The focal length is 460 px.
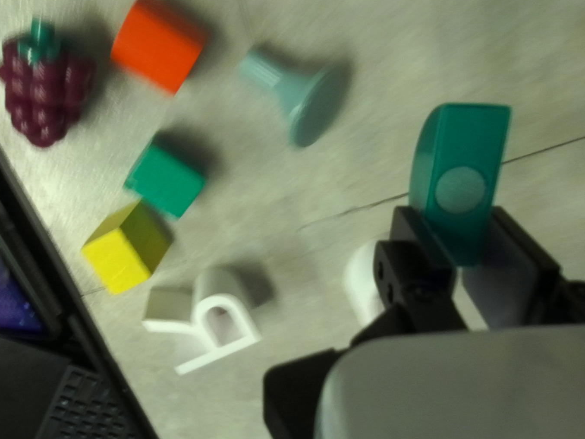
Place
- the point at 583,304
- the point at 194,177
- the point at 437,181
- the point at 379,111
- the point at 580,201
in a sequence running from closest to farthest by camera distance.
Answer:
the point at 583,304 < the point at 437,181 < the point at 194,177 < the point at 379,111 < the point at 580,201

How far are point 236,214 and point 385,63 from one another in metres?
0.141

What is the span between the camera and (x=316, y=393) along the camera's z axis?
3.80 inches

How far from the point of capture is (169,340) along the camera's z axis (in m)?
0.365

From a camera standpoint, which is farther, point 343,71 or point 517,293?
point 343,71

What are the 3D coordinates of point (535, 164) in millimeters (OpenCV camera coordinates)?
(177, -40, 350)

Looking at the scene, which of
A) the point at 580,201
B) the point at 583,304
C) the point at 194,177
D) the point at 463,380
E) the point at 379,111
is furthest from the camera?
the point at 580,201

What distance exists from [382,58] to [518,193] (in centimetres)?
15.2

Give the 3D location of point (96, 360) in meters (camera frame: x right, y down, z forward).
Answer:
(-0.159, 0.115, 0.364)

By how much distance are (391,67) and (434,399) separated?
10.45 inches

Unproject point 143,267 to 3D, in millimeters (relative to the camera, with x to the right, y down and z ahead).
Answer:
(-97, 31, 294)

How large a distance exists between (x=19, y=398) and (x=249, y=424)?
36.0 centimetres

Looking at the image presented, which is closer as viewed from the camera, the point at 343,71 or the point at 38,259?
the point at 343,71

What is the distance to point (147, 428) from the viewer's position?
1.329 ft

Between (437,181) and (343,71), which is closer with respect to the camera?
(437,181)

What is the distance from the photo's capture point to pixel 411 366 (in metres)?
0.077

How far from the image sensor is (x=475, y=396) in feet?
0.235

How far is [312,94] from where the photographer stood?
0.260 meters

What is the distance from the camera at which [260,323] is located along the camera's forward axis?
37.2cm

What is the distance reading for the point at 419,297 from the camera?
0.116 metres

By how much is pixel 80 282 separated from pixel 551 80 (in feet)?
1.180

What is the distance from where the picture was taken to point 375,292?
1.075 feet

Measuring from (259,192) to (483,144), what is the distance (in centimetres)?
19.8
